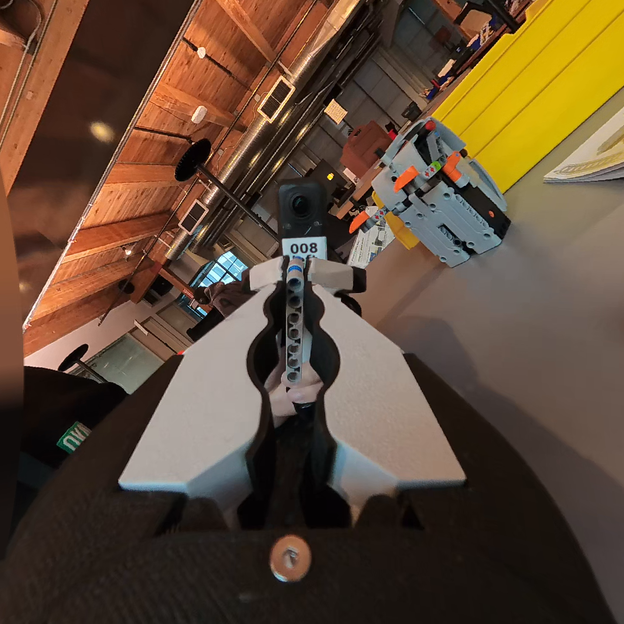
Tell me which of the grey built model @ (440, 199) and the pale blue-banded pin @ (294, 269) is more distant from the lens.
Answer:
The grey built model
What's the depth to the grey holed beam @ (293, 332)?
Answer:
15cm
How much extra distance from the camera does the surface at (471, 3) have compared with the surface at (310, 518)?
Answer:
345cm
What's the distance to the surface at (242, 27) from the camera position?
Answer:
442cm
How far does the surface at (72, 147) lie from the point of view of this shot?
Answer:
280cm
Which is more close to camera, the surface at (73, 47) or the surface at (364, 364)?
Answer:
The surface at (364, 364)
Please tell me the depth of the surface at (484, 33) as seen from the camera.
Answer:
364cm
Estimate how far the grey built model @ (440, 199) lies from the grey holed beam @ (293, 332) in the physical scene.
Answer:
22cm
